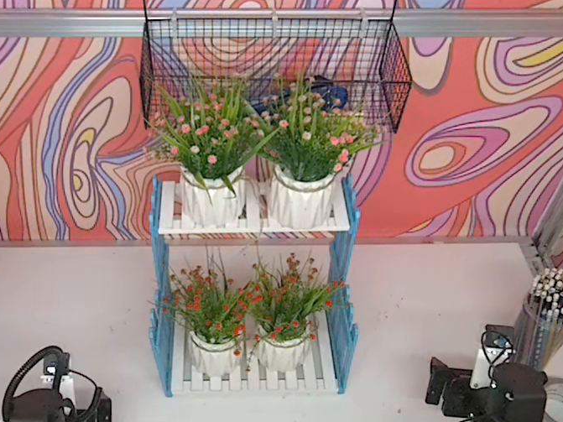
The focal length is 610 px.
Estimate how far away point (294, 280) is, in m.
0.952
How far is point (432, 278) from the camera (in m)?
1.249
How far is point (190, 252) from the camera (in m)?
1.238
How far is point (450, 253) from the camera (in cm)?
124.5
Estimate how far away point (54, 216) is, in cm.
121.4
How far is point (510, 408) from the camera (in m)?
0.733
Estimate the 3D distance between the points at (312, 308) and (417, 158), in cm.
41.2
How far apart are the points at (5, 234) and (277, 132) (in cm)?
70.9
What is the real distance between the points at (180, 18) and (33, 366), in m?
0.538
